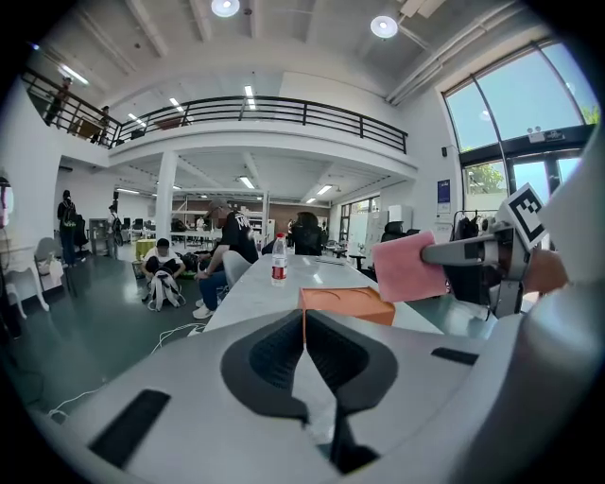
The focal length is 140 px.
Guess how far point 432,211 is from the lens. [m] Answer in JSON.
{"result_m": 2.29}
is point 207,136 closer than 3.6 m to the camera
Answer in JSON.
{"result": true}
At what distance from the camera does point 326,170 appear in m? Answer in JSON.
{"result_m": 3.35}
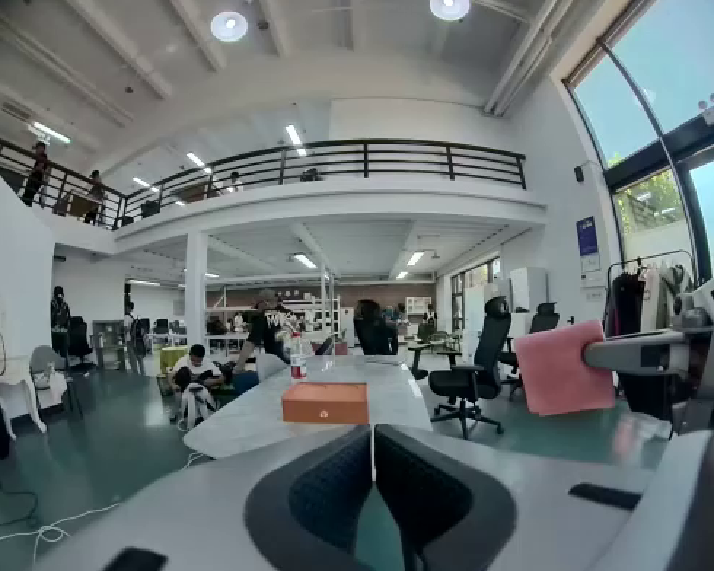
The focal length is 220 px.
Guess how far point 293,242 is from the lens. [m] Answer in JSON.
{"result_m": 4.55}
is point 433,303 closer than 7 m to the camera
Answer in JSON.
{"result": true}
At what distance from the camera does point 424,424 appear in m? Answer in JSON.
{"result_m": 0.50}
